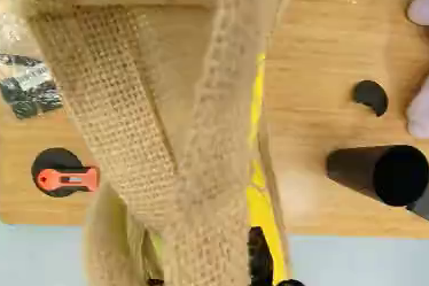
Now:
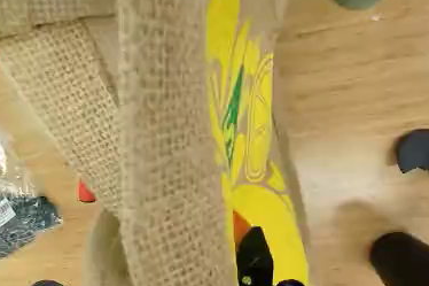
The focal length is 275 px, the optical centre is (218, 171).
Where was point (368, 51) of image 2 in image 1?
[347, 21]
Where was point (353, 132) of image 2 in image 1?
[329, 73]
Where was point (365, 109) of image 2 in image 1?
[338, 59]
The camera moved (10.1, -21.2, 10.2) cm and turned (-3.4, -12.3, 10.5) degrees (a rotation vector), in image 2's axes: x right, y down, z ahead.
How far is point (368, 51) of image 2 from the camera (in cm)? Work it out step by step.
Same point in image 1: (347, 21)
Lens distortion: small
Corrected for the turn = (347, 21) rotated by (3.4, 12.3, -10.5) degrees = (397, -53)
Shift in y = -53 - 51 = -104 px
Pixels from centre = -53 - 171 = -224 px
Depth = (focal length * move down - pixels from centre * move ahead) / shift = (275 * (-21.2) - (-224) * 10.2) / (-104) = (-5830 - (-2284.8)) / (-104) = -3545.2 / (-104) = 34.1 cm
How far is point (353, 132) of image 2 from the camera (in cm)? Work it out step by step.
Same point in image 1: (329, 73)
Lens distortion: small
Corrected for the turn = (329, 73) rotated by (3.4, 12.3, -10.5) degrees = (384, 14)
Shift in y = 14 - 132 = -118 px
Pixels from centre = 14 - 171 = -157 px
Depth = (focal length * move down - pixels from centre * move ahead) / shift = (275 * (-21.2) - (-157) * 10.2) / (-118) = (-5830 - (-1601.4)) / (-118) = -4228.6 / (-118) = 35.8 cm
